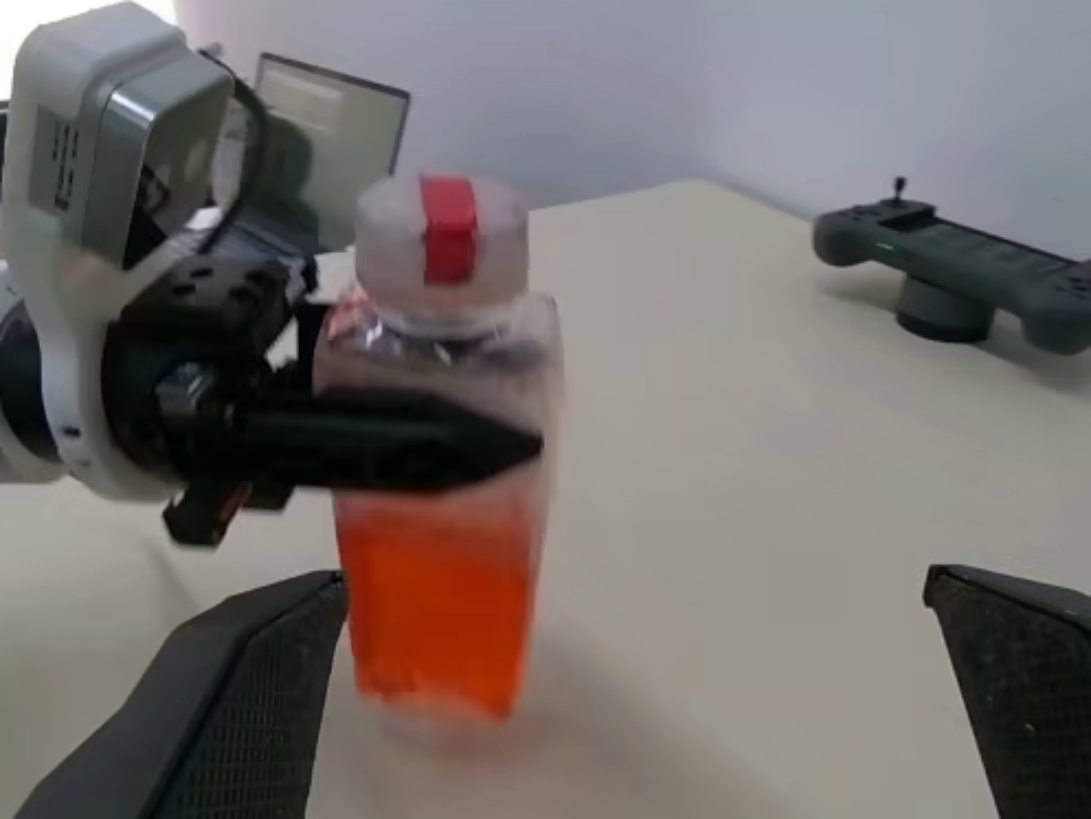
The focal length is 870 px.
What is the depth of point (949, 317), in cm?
56.7
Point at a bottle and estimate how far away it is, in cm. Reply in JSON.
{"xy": [440, 317], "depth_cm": 19.7}
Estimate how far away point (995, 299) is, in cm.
53.0
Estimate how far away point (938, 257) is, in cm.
55.5
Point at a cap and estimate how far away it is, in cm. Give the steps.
Location: (440, 240)
Edges: (356, 243), (527, 243)
Apparent size = 527 - 356 = 171 px
Real size: about 3.8 cm
Distance = focal length * real size / apparent size = 870 * 3.8 / 171 = 19.3 cm
